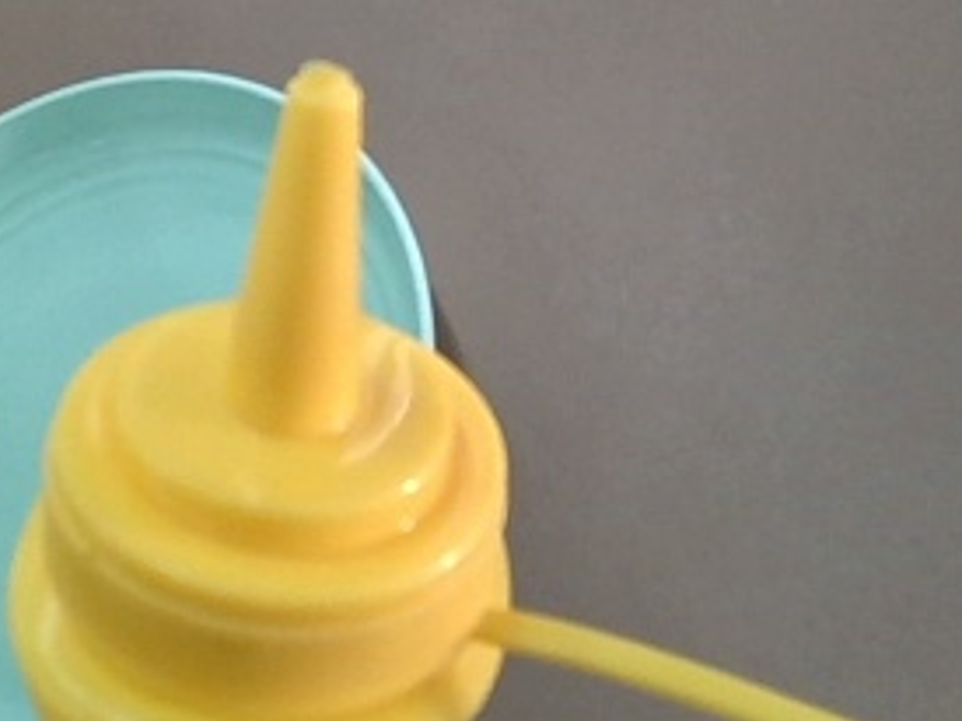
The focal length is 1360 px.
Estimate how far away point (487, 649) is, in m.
0.11
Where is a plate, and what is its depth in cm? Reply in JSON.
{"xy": [85, 215], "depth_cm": 38.6}
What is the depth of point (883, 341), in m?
0.30
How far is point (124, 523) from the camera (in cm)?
10.4
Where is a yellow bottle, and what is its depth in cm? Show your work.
Position in the image: (257, 572)
Endpoints: (52, 433), (474, 708)
Span in pixels = √((474 − 52)² + (708 − 433)²) = 504 px
Physical span ≈ 4.1 cm
Distance = focal length × physical span ÷ span in pixels = 1360 × 4.1 ÷ 504 = 11.1 cm
